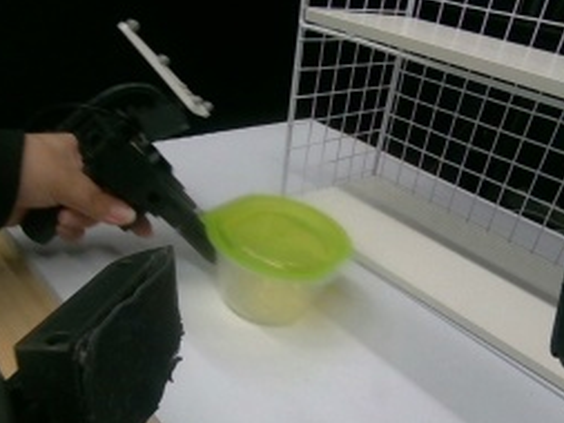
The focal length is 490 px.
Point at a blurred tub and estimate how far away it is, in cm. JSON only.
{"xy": [277, 259], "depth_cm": 33.9}
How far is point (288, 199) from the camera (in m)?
0.38
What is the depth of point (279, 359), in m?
0.34
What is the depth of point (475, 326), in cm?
38.2
